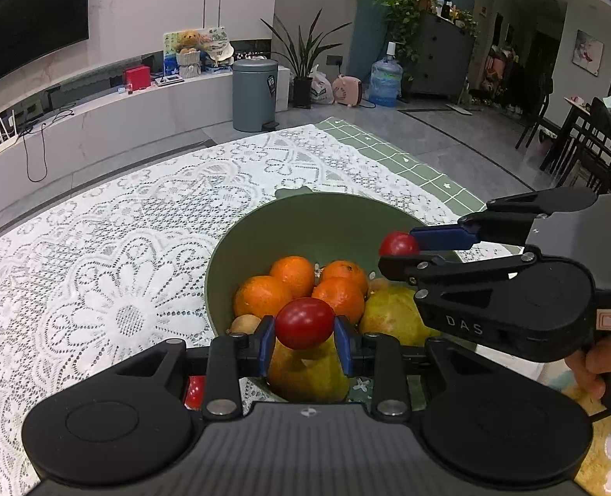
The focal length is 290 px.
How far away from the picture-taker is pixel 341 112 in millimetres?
1907

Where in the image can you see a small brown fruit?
[244,325]

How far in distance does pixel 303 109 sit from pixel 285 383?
1.99m

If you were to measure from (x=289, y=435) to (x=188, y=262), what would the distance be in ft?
0.89

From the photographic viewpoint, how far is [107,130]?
116.8 cm

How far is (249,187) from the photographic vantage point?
400 millimetres

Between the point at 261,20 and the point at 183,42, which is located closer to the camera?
the point at 183,42

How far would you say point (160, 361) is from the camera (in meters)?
0.08

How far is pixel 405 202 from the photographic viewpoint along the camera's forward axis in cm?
40.9

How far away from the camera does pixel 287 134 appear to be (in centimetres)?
54.2

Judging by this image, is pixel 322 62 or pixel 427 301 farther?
pixel 322 62

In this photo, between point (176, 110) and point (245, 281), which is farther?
point (176, 110)

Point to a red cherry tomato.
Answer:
(305, 323)

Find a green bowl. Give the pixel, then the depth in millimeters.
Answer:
(291, 224), 258 millimeters

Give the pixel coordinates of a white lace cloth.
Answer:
(112, 266)

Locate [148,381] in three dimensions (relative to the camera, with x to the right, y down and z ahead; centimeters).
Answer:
(-4.2, 3.6, 6.3)

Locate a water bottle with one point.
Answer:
[385,82]

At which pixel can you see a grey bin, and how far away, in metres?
(254, 95), 1.381 metres

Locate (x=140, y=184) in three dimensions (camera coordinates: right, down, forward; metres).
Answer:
(-0.253, -0.098, 0.389)

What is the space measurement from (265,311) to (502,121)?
420.4 centimetres

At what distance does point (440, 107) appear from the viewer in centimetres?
257.8

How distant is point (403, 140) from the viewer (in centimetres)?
167.0

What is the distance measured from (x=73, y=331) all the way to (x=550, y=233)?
381 mm
